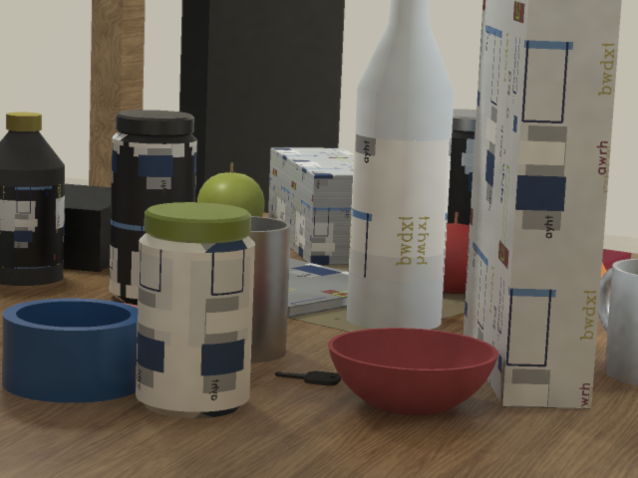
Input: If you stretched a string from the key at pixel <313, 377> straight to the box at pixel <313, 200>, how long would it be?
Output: 1.3 ft.
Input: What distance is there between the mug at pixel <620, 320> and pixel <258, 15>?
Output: 4.9 ft.
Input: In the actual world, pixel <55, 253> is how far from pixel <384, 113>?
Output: 1.1 ft.
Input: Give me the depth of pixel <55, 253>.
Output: 4.7 ft.
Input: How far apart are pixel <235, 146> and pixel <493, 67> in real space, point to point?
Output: 4.6 ft.
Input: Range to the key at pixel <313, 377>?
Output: 3.8 ft.
